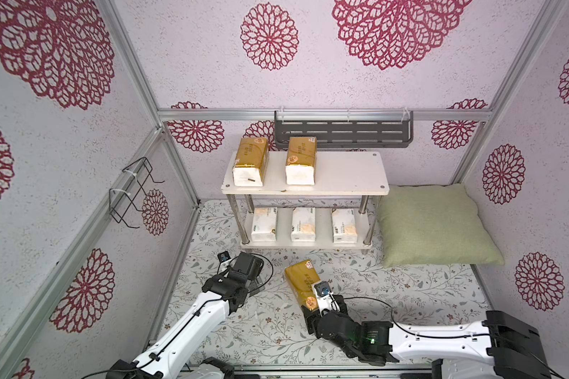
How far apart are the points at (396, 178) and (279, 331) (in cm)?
80.9
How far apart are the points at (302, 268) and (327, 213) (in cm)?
33.5
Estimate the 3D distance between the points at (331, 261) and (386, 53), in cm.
72.1
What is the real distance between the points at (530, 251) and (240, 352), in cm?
95.4
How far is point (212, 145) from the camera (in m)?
1.062
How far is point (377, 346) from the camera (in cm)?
54.4
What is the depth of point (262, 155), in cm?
78.9
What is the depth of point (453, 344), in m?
0.469
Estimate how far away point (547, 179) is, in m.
0.756
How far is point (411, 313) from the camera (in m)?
0.903
